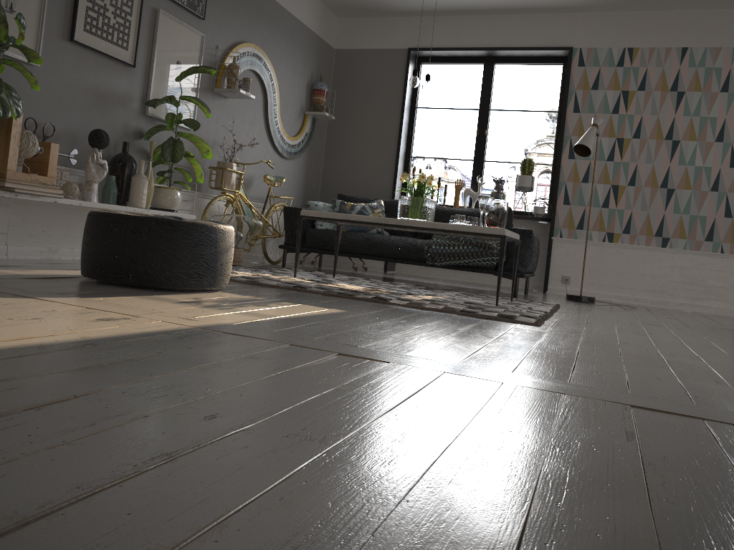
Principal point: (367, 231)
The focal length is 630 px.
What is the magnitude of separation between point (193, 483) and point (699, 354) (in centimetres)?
259

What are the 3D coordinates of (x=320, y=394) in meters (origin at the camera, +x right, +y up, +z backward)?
(-0.10, -0.35, -1.35)

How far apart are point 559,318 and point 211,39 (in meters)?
3.66

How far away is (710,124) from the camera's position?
246 inches

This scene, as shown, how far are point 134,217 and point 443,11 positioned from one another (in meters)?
5.22

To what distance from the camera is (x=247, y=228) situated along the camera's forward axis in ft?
16.9

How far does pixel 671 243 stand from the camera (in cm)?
631

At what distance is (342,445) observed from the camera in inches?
40.4

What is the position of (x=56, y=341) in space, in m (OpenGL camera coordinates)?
(-0.77, -0.27, -1.58)

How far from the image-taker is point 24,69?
10.8ft

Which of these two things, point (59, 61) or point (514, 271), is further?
point (514, 271)

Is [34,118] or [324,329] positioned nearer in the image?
[324,329]

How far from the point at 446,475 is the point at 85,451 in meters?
0.52

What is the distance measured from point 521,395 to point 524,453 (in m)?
0.47

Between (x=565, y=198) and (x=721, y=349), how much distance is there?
3.74 m

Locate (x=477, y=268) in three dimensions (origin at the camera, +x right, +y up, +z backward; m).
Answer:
(0.93, -0.31, -5.30)

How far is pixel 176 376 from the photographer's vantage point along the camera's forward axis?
4.47ft

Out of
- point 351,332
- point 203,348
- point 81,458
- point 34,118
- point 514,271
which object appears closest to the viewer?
point 81,458

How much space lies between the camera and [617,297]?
6.44 meters

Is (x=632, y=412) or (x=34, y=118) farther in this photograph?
(x=34, y=118)

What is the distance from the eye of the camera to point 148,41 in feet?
15.4

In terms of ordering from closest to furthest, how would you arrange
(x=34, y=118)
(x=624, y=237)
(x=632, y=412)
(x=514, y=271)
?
(x=632, y=412) → (x=34, y=118) → (x=514, y=271) → (x=624, y=237)

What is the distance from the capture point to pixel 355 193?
24.7 feet
